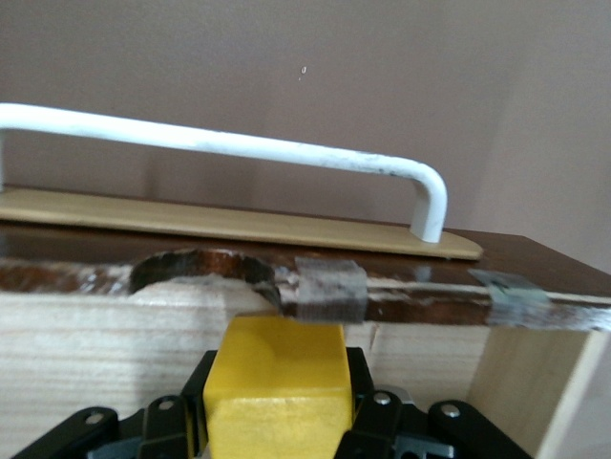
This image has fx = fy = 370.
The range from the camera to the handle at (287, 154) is 12.3 cm.
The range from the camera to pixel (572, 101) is 29.1 cm.
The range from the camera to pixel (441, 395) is 20.0 cm.
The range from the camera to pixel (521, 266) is 13.7 cm.
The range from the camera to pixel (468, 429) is 9.8 cm.
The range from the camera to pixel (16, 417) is 16.8 cm.
